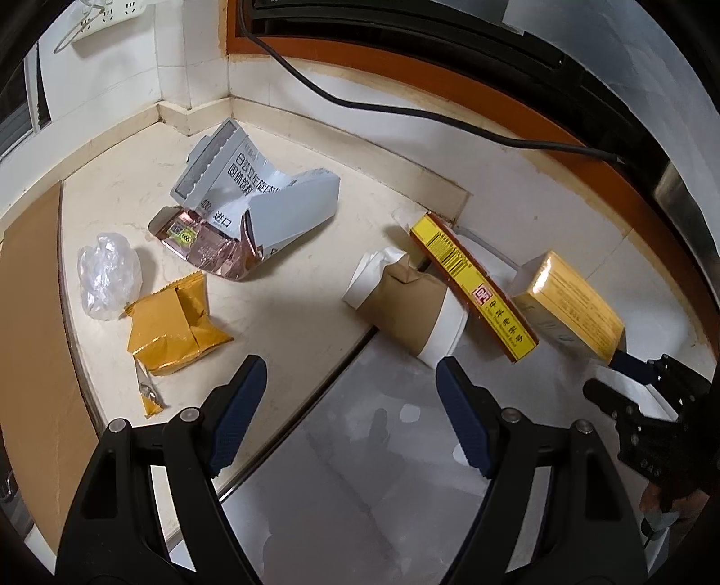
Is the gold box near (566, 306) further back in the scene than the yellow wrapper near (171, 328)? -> yes
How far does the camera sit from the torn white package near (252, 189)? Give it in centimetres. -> Roughly 23.4 centimetres.
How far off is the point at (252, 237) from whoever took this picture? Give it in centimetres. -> Roughly 15.6 centimetres from the viewpoint.
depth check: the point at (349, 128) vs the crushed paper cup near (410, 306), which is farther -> That's the point at (349, 128).
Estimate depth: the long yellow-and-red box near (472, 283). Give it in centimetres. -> Depth: 17.4 centimetres.
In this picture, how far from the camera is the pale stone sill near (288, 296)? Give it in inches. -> Close to 7.8 inches.
